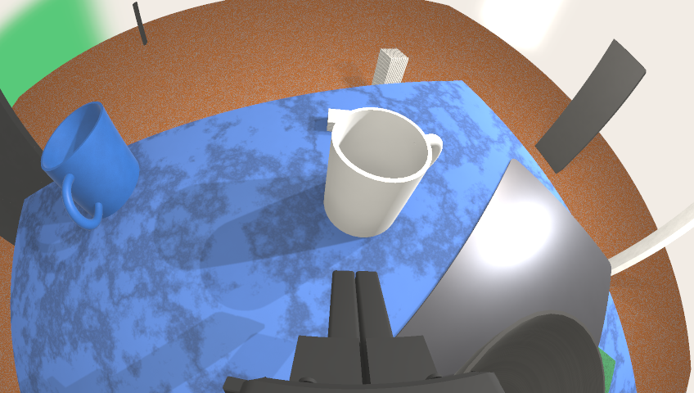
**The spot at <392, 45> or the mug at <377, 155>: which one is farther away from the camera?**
the spot at <392, 45>

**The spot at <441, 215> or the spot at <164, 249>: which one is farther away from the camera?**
the spot at <441, 215>

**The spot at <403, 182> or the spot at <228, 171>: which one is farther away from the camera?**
the spot at <228, 171>

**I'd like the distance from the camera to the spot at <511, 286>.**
approximately 19.8 cm

